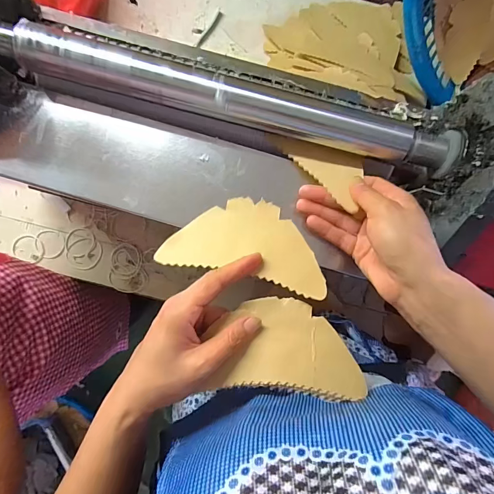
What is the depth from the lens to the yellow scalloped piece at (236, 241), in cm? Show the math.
Edges: (156, 250), (327, 290)
Physical size across the line of sight ≈ 16.1 cm
Size in the image = √((327 - 156)² + (290 - 250)²) = 176 px
Focal length ≈ 340 px
Depth = focal length × physical size / size in the image = 340 × 16.1 / 176 = 31.1 cm
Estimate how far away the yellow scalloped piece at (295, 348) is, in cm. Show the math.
Edges: (202, 338), (348, 349)
Physical size across the line of sight ≈ 12.8 cm
Size in the image = √((348 - 202)² + (349 - 338)²) = 146 px
Depth = focal length × physical size / size in the image = 340 × 12.8 / 146 = 29.8 cm
